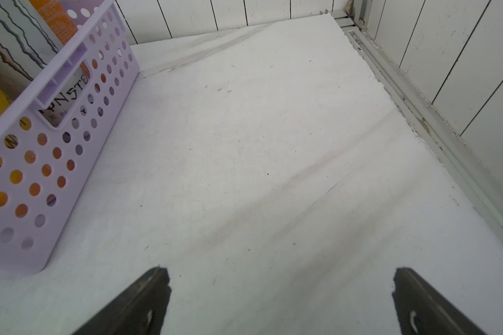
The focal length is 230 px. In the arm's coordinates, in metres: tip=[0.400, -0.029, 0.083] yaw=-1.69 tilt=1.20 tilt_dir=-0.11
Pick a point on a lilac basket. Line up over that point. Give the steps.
Lilac basket: at (8, 236)
Spot straight below the gripper: (286, 312)
Error right in the image ≈ -0.174 m
Error up in the image ≈ 0.032 m
Image right, in the arm's axes = (cos(yaw), sin(yaw)) = (cos(-1.69), sin(-1.69)) = (-0.119, -0.993)
Image up, in the arm's axes = (-sin(yaw), cos(yaw)) = (0.993, -0.119)
Move = error right · image right + error up · image up = -0.174 · (-0.119, -0.993) + 0.032 · (0.993, -0.119) = (0.052, 0.169) m
New position = tip + move = (0.400, -0.029) + (0.052, 0.169) = (0.452, 0.140) m
Length of the move = √(0.052² + 0.169²) = 0.177 m
Lined up before moving (within 0.02 m)? 0.177 ≥ 0.02, so no
